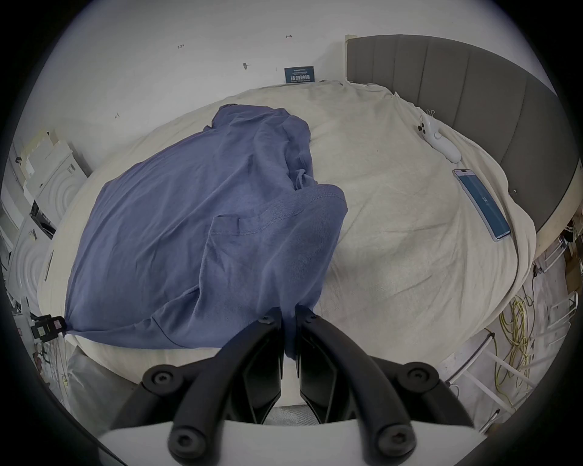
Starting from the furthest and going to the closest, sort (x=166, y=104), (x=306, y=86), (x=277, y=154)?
(x=166, y=104) > (x=306, y=86) > (x=277, y=154)

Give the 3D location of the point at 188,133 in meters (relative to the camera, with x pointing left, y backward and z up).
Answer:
(0.322, -0.417, 0.314)

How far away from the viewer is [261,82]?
75.1 cm

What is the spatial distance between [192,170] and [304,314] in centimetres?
30.1

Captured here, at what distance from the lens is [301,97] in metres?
0.450

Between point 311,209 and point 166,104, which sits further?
point 166,104

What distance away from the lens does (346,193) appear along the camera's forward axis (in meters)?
0.203

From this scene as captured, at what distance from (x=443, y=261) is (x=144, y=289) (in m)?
0.350

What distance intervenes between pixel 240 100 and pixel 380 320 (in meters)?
0.817

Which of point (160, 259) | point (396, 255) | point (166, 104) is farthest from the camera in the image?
point (166, 104)

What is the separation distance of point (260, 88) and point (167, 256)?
1.061m

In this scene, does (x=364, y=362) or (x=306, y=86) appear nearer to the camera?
(x=364, y=362)

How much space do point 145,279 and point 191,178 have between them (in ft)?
0.580

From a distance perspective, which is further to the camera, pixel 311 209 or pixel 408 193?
pixel 408 193

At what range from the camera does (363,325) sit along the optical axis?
0.125m

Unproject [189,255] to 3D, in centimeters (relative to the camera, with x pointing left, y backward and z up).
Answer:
(11.7, -17.5, -2.6)

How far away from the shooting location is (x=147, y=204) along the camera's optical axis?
0.780 feet

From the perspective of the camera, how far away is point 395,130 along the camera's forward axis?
0.280m

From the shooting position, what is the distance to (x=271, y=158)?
0.233 meters

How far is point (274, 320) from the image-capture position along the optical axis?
85 mm

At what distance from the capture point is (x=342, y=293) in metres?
0.143

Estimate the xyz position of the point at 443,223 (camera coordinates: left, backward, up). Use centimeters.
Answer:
(-19.0, -16.1, 1.3)

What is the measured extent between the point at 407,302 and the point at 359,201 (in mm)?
124
